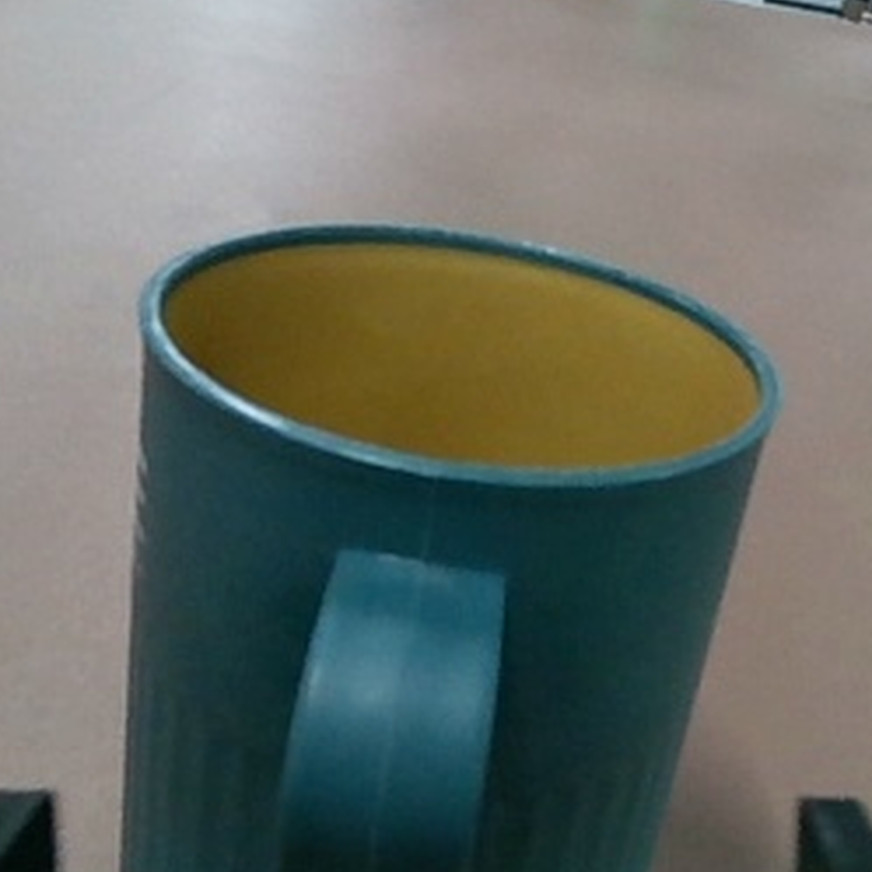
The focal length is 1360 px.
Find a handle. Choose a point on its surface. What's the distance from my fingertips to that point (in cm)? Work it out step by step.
Where the fingertips would meet: pixel (430, 825), depth ≈ 16.4 cm
Handle: pixel (407, 646), depth ≈ 12.4 cm
Forward = object depth - fingertip depth = 12.4 - 16.4 = -4.0 cm
Right of the fingertips ≈ 0.1 cm
Down from the fingertips ≈ -3.2 cm
Total distance = √(forward² + right² + down²) = √((-4.0)² + 0.1² + (-3.2)²) = 5.1 cm
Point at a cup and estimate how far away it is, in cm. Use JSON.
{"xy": [407, 488], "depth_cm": 13.4}
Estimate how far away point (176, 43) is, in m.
0.784
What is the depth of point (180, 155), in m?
0.565
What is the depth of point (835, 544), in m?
0.332
